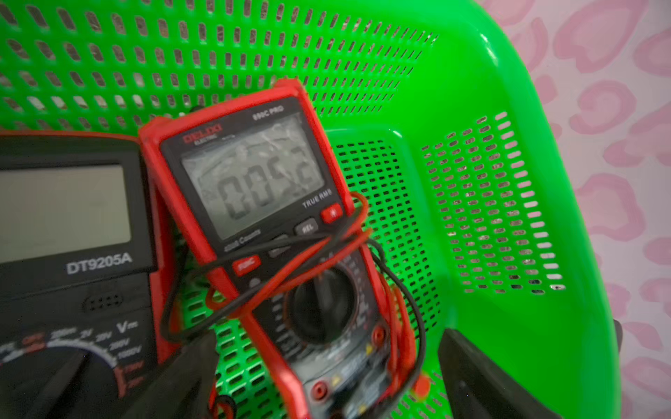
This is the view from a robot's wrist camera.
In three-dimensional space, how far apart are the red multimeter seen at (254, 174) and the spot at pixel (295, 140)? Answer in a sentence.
The distance is about 2.7 centimeters.

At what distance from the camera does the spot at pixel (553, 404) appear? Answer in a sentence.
It's roughly 15.5 centimeters from the lens.

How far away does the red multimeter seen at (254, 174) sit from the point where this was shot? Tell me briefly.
Roughly 10.8 centimeters.

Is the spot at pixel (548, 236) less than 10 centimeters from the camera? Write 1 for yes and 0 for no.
0

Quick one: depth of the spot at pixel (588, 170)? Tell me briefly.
32.0 centimeters, roughly.

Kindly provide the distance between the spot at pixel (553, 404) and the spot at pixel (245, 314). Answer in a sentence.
That's roughly 20.9 centimeters.

